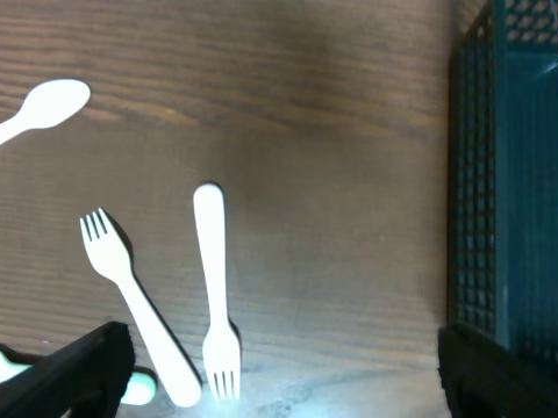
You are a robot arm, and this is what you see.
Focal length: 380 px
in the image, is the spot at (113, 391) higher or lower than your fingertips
lower

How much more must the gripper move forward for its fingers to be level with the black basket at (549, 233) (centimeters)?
18.7 cm

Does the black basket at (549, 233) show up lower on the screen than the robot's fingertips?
no

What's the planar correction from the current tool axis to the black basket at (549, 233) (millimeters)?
214 mm to the right, then 75 mm down

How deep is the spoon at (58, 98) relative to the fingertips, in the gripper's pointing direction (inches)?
9.1 in

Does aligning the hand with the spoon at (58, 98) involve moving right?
no

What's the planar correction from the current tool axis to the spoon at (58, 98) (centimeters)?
17.3 cm to the left, then 2.2 cm up

